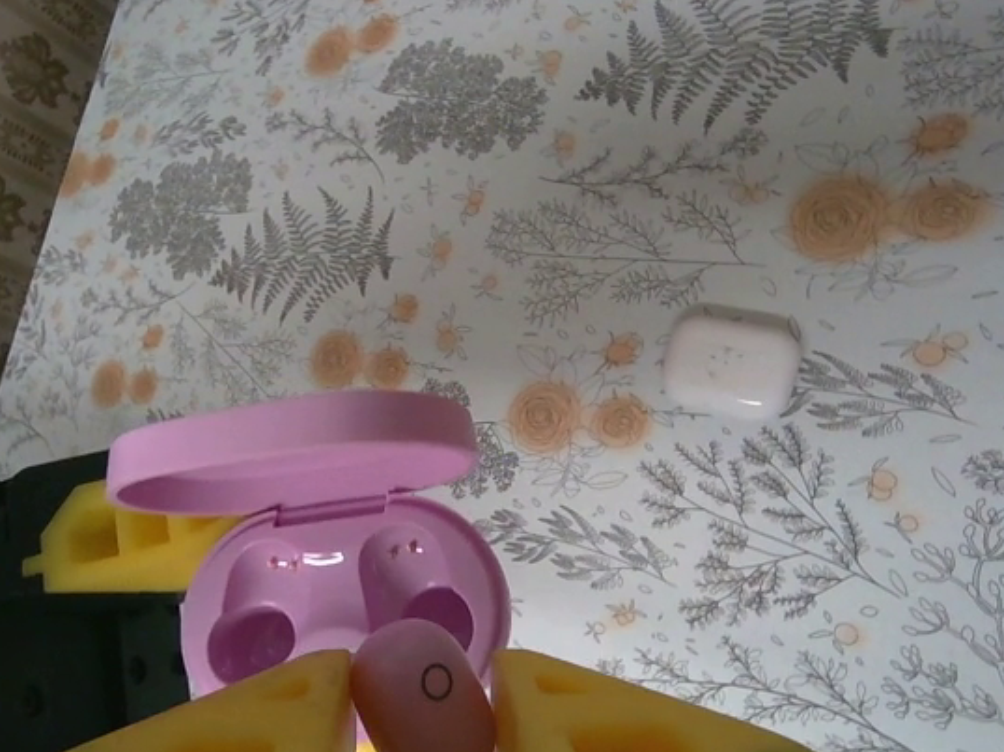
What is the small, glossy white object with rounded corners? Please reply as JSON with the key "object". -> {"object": "case"}
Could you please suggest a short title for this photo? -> Gripper at work on a botanical print
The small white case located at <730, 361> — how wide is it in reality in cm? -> 5.9 cm
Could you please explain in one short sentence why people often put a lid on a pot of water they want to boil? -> A lid keeps the heat in, so the water boils sooner.
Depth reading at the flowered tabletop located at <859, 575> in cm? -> 31.8 cm
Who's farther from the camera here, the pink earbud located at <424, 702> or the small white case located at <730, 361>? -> The small white case
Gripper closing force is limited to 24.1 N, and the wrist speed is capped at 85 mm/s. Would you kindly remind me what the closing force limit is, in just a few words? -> 24.1 N
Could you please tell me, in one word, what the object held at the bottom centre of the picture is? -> Earbud
